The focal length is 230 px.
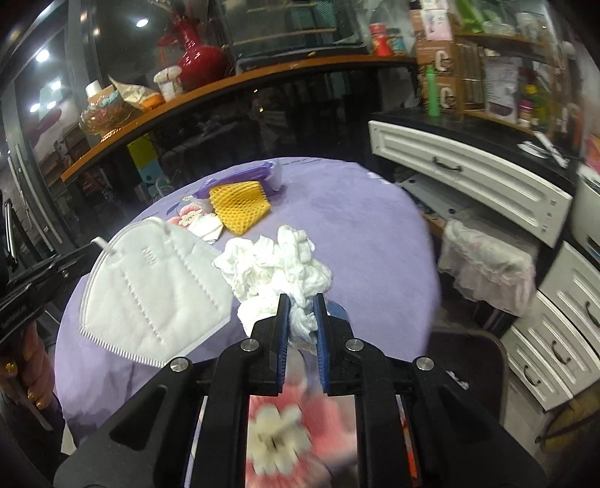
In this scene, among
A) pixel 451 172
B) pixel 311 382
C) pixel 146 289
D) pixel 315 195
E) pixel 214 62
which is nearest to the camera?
pixel 146 289

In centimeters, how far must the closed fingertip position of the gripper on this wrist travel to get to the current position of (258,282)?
2.9

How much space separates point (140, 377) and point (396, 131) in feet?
2.989

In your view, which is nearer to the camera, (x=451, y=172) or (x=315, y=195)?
(x=315, y=195)

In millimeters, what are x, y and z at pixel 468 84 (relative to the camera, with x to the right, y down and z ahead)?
(634, -597, 534)

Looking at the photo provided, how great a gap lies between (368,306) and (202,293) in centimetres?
14.8

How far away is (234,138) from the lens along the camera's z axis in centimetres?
180.8

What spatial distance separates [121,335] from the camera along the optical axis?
0.104 metres

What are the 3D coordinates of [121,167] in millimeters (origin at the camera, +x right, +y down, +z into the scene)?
(-886, -370, 837)

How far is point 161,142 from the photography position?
1247 millimetres

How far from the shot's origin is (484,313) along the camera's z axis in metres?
0.674

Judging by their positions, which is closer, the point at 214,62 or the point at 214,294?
the point at 214,294

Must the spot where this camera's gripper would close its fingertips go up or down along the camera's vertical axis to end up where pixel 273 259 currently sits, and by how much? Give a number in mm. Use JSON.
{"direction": "up", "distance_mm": 27}

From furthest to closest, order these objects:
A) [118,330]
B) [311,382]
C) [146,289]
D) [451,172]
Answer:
[451,172] → [311,382] → [146,289] → [118,330]

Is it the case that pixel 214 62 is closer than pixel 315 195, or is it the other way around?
pixel 315 195

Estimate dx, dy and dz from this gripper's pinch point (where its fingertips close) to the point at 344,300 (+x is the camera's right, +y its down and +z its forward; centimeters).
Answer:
(4.2, 2.0, 9.2)

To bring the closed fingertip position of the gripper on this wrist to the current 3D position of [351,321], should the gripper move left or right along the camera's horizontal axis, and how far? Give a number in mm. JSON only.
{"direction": "right", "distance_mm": 45}

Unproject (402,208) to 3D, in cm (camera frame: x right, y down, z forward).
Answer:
(14.8, -4.9, 30.9)

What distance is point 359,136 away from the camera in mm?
1401

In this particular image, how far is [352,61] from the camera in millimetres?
652

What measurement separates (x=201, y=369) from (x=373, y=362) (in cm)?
6.0

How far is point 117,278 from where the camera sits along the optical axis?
11.8 centimetres

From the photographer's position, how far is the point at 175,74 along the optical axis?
0.508 m

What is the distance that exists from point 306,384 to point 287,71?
82.7 centimetres

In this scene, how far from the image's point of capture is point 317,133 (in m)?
1.573

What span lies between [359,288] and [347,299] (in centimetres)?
1.8

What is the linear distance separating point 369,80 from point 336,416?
1480mm
